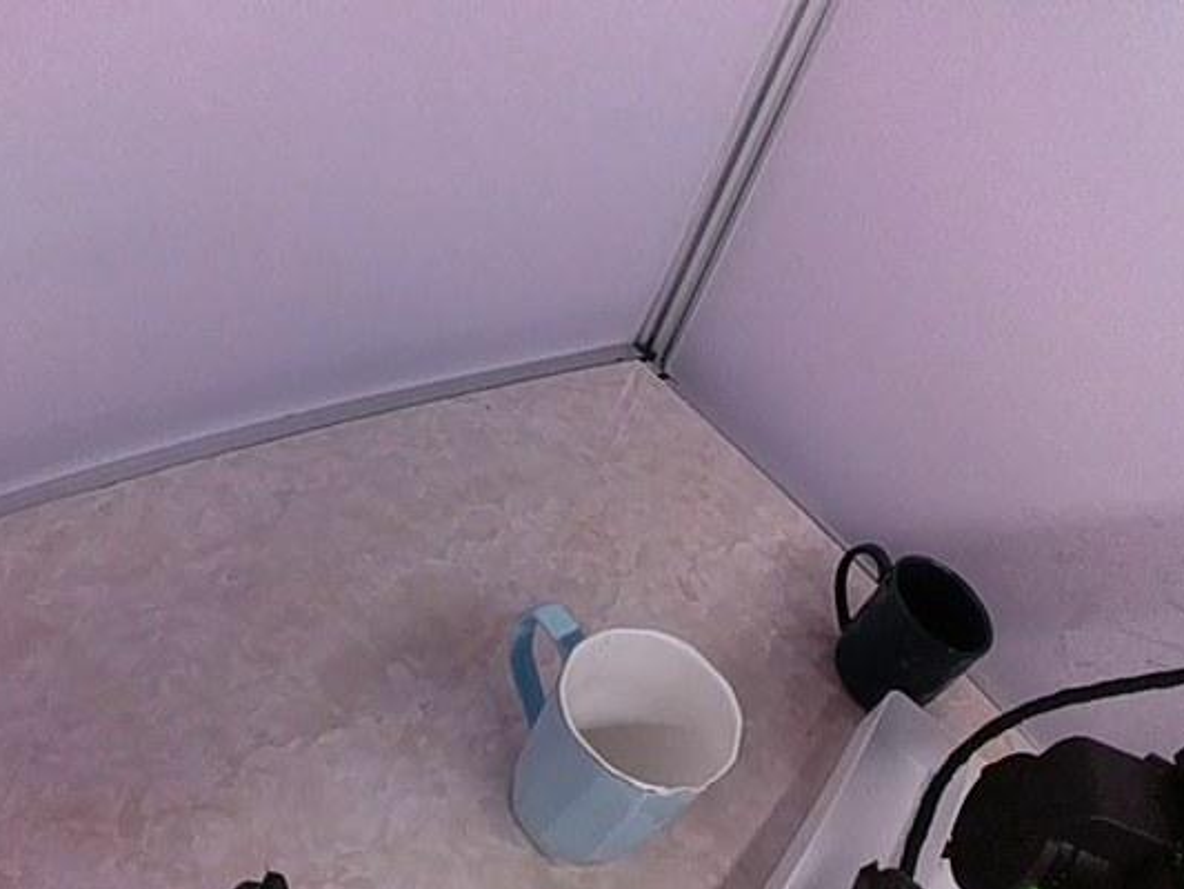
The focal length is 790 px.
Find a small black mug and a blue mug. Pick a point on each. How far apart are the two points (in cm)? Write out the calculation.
Small black mug: pixel (920, 632), depth: about 46.4 cm
Blue mug: pixel (638, 723), depth: about 37.2 cm
Offset in the image plane: about 19.4 cm
Depth offset = 46.4 - 37.2 = 9.2 cm
Distance = sqrt(offset in the image plane^2 + depth offset^2) = sqrt(19.4^2 + 9.2^2) = 21.5 cm
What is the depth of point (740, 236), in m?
0.713
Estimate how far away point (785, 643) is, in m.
0.540
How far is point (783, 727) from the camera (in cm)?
48.4
